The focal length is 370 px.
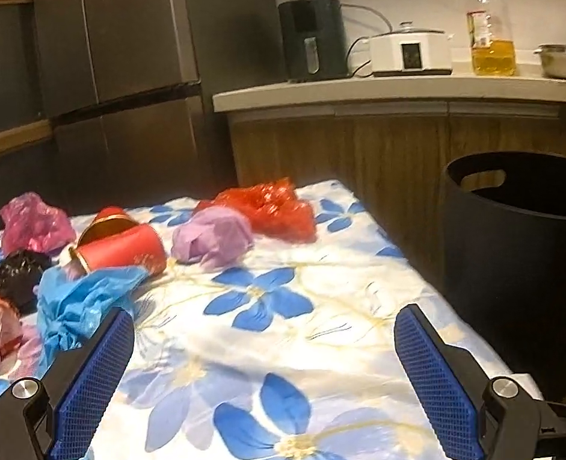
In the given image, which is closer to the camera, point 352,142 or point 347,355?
point 347,355

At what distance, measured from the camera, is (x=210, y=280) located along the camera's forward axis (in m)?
0.342

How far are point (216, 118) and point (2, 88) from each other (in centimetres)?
90.8

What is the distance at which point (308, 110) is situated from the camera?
95.1 cm

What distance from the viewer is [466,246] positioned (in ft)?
1.022

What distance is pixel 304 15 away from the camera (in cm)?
113.2

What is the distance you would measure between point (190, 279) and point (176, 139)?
744 mm

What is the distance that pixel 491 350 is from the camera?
242 millimetres

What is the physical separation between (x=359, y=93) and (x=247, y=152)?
37.9 centimetres

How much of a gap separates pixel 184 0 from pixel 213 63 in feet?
0.715

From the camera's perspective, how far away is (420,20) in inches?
46.24

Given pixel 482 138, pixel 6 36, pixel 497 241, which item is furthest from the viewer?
pixel 6 36

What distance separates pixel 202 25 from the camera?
94.1 centimetres

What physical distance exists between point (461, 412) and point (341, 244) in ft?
1.128

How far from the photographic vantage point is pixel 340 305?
0.301 m

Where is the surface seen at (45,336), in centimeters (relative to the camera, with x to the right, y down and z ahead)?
(-18.4, 8.6, 24.0)

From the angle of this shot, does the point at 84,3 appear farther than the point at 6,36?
No

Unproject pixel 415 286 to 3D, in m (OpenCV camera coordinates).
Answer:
(0.124, 0.053, 0.328)

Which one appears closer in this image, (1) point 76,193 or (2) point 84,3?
(2) point 84,3

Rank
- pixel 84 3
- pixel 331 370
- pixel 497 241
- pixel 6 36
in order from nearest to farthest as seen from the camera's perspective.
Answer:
1. pixel 331 370
2. pixel 497 241
3. pixel 84 3
4. pixel 6 36

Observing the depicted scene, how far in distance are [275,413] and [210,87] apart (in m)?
0.981

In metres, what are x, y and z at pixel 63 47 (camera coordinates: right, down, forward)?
(-0.763, -0.637, 1.021)

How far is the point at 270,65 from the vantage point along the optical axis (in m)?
1.327
